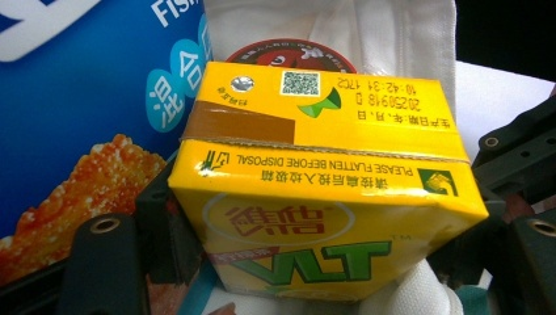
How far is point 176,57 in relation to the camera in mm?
77

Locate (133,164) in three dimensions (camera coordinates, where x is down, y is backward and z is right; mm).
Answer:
(2, -69, -35)

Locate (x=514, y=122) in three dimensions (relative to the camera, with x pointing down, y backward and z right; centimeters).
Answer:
(-1.6, -12.9, 10.8)

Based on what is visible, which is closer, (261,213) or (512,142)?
(261,213)

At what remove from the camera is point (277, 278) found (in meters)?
0.11

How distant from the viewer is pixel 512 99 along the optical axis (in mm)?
232

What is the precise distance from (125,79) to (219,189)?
1.26 inches

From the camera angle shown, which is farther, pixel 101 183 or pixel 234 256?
pixel 234 256

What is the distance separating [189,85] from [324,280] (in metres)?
0.08

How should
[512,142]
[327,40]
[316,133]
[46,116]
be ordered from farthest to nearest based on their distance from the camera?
[327,40] → [512,142] → [316,133] → [46,116]

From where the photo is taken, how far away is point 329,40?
0.17 metres

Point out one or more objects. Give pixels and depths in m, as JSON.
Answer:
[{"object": "yellow carton", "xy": [320, 183], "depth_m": 0.064}]

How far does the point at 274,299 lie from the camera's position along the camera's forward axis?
0.442 feet

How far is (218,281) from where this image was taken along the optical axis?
0.465 ft

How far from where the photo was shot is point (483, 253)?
0.257ft

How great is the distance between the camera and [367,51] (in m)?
0.16

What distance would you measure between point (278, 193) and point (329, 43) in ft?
0.43

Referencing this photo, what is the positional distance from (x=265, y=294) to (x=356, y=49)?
0.14 m
